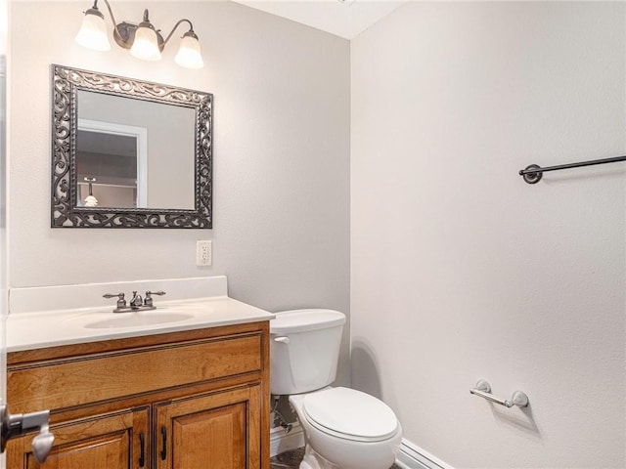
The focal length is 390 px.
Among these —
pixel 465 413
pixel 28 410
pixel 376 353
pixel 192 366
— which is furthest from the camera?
pixel 376 353

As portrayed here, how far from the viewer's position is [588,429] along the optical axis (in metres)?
1.26

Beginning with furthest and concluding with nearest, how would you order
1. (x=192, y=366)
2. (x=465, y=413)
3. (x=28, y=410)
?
(x=465, y=413) → (x=192, y=366) → (x=28, y=410)

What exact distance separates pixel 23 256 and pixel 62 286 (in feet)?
0.58

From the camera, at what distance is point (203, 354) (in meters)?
1.35

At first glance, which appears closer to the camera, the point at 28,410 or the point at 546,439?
the point at 28,410

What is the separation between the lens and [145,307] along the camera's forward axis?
1615 mm

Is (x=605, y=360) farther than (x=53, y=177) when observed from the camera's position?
No

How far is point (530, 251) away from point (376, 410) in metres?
0.87

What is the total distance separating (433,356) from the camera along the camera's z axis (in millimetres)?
1808

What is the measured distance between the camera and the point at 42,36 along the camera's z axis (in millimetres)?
1532

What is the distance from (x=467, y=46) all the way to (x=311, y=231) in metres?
1.15

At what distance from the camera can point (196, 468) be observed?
4.39 ft

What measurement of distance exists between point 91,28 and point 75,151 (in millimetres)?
474

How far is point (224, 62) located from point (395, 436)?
182cm

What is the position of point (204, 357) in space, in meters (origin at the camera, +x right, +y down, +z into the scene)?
(-0.37, 0.42, 1.35)

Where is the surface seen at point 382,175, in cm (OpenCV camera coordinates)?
(37, -32, 210)

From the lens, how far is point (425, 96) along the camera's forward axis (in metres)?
1.85

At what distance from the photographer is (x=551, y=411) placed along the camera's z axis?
53.6 inches

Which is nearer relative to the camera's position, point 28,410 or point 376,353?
point 28,410

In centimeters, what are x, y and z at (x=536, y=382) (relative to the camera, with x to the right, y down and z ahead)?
(80, 53, 141)

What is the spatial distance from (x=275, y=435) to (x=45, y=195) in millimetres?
1542

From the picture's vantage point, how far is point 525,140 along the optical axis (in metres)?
1.45
